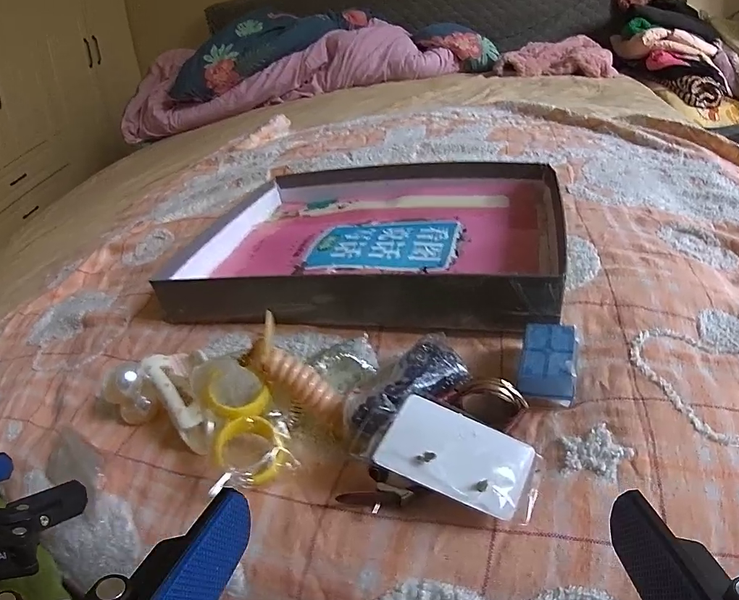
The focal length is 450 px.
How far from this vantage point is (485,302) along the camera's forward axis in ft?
0.82

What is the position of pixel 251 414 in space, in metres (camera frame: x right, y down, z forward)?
(-0.062, 0.057, 0.221)

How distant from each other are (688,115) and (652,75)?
0.804 feet

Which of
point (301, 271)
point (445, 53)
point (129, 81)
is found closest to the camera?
point (301, 271)

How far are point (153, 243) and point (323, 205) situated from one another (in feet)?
0.74

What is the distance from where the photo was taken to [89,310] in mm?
396

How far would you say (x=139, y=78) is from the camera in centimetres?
247.5

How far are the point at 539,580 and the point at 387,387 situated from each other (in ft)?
0.39

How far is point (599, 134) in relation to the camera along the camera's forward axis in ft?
2.08

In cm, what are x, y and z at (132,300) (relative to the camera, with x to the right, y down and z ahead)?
(-23.1, -0.8, 39.1)

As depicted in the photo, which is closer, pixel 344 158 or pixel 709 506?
pixel 709 506

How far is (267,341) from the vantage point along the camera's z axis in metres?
0.23

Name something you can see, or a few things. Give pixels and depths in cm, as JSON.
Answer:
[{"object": "purple blanket", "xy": [305, 73], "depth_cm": 149.9}, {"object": "peach quilt", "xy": [687, 359], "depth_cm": 21.0}]

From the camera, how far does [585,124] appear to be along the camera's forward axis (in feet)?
2.21

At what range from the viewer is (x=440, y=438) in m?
0.18

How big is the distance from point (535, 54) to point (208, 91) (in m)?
1.17

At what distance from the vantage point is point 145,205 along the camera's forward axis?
27.73 inches
